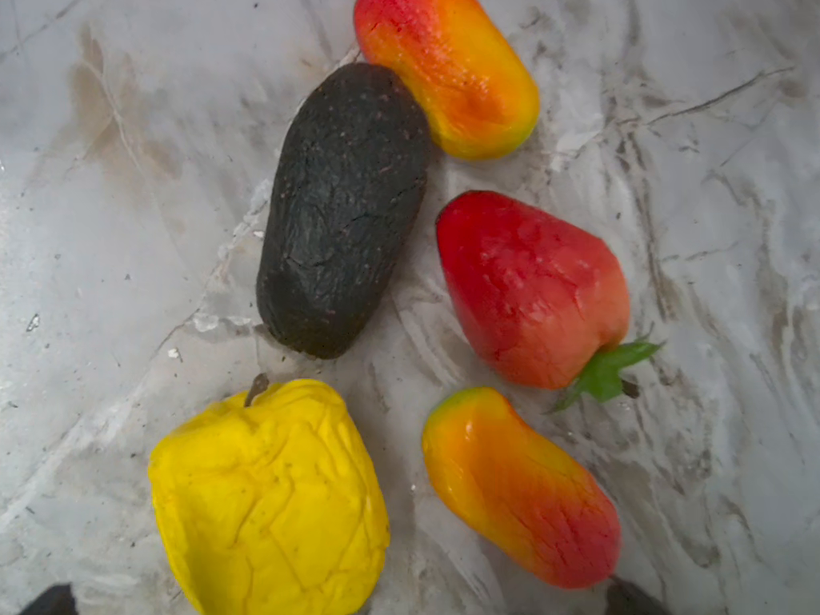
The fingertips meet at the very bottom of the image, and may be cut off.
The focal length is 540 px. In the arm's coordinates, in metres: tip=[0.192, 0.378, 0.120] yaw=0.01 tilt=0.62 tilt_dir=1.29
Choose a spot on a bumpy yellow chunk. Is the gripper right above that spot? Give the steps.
Bumpy yellow chunk: at (266, 495)
Spot straight below the gripper: (299, 535)
Offset right in the picture ≈ -0.008 m
Offset up in the picture ≈ 0.010 m
Picture right, in the arm's axes = (cos(yaw), sin(yaw)) = (cos(0.01), sin(0.01)) = (1.000, 0.010)
Picture up, in the arm's axes = (-sin(yaw), cos(yaw)) = (-0.010, 1.000)
Move = offset right × picture right + offset up × picture up = -0.008 × (1.000, 0.010) + 0.010 × (-0.010, 1.000) = (-0.008, 0.010) m
Goal = tip + move = (0.192, 0.378) + (-0.008, 0.010) = (0.184, 0.388) m
Distance to move = √((-0.008)² + 0.010²) = 0.013 m
Lined up (within 0.02 m)? 0.013 < 0.02, so yes
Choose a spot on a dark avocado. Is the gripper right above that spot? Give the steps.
Dark avocado: at (357, 152)
Spot straight below the gripper: (299, 535)
Offset right in the picture ≈ 0.018 m
Offset up in the picture ≈ 0.100 m
Picture right, in the arm's axes = (cos(yaw), sin(yaw)) = (cos(0.01), sin(0.01)) = (1.000, 0.010)
Picture up, in the arm's axes = (-sin(yaw), cos(yaw)) = (-0.010, 1.000)
Move = offset right × picture right + offset up × picture up = 0.018 × (1.000, 0.010) + 0.100 × (-0.010, 1.000) = (0.017, 0.100) m
Goal = tip + move = (0.192, 0.378) + (0.017, 0.100) = (0.209, 0.478) m
Distance to move = √(0.017² + 0.100²) = 0.101 m
Lined up (within 0.02 m)? 0.101 ≥ 0.02, so no
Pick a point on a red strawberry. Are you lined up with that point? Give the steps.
Red strawberry: at (533, 275)
Spot straight below the gripper: (299, 535)
Offset right in the picture ≈ 0.078 m
Offset up in the picture ≈ 0.068 m
Picture right, in the arm's axes = (cos(yaw), sin(yaw)) = (cos(0.01), sin(0.01)) = (1.000, 0.010)
Picture up, in the arm's axes = (-sin(yaw), cos(yaw)) = (-0.010, 1.000)
Move = offset right × picture right + offset up × picture up = 0.078 × (1.000, 0.010) + 0.068 × (-0.010, 1.000) = (0.077, 0.069) m
Goal = tip + move = (0.192, 0.378) + (0.077, 0.069) = (0.269, 0.447) m
Distance to move = √(0.077² + 0.069²) = 0.103 m
Lined up (within 0.02 m)? 0.103 ≥ 0.02, so no
